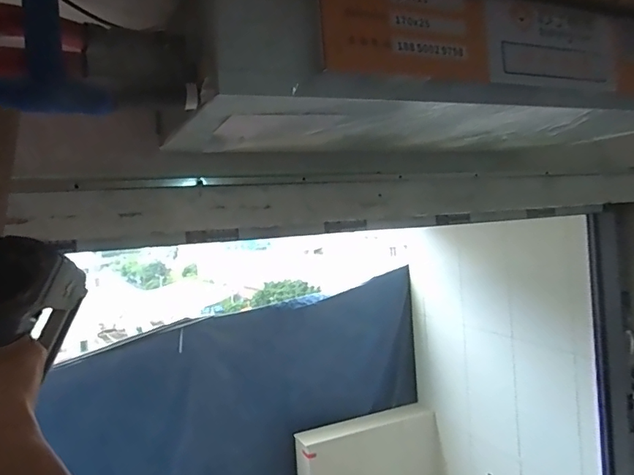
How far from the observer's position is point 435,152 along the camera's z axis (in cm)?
130.8

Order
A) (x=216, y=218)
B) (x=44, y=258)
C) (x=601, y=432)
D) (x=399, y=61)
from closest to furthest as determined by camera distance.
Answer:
1. (x=44, y=258)
2. (x=399, y=61)
3. (x=216, y=218)
4. (x=601, y=432)

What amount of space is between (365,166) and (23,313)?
3.191 feet

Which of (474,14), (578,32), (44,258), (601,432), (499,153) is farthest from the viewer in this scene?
(601,432)

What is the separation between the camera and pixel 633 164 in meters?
1.806

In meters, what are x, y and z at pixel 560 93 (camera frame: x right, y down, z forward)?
(0.426, -0.260, 0.875)

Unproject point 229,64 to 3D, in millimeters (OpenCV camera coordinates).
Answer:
(-118, -232, 594)

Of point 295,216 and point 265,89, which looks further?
point 295,216

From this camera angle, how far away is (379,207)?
1315 mm

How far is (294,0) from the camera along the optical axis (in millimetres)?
622

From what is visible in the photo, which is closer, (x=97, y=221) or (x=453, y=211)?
(x=97, y=221)

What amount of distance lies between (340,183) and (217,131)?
0.475 meters

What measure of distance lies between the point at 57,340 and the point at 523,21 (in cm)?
88.0

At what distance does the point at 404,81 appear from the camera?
2.334ft

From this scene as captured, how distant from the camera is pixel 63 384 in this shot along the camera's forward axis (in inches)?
86.50

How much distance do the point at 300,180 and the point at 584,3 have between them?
0.663m

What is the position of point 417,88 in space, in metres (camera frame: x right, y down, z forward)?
(0.150, -0.231, 0.727)

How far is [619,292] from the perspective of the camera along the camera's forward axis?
205.4cm

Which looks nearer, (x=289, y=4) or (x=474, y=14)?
(x=289, y=4)

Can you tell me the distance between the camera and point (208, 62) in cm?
59.0

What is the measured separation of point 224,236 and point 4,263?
0.906 meters

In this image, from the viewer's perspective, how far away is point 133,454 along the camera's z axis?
1913 millimetres

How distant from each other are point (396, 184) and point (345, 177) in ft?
0.616
